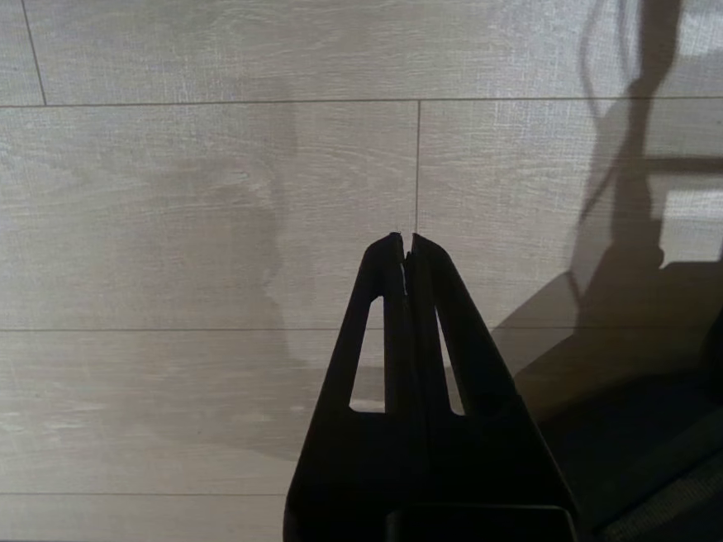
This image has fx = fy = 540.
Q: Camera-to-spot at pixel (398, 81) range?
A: about 40.2 cm
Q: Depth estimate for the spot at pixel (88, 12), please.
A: about 38.6 cm
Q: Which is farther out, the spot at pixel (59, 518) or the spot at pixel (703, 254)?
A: the spot at pixel (59, 518)
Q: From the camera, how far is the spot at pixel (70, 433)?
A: about 53.1 cm
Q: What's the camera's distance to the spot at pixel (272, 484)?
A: about 55.2 cm
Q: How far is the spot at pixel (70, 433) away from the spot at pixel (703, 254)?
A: about 60.9 cm
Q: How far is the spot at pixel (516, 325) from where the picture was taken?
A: about 48.0 cm
